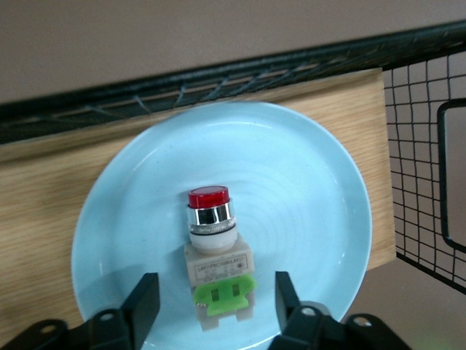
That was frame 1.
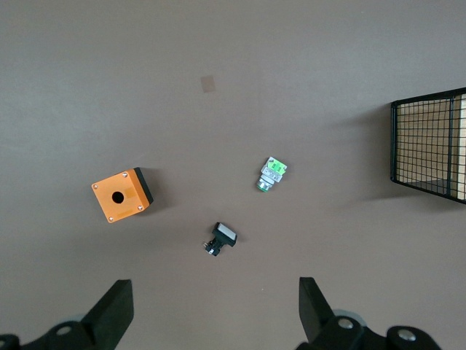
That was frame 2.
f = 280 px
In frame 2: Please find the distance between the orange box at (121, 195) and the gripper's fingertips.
~15.0 in
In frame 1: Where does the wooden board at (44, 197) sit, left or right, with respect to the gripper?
Left
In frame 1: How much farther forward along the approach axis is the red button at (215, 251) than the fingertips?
~0.5 in
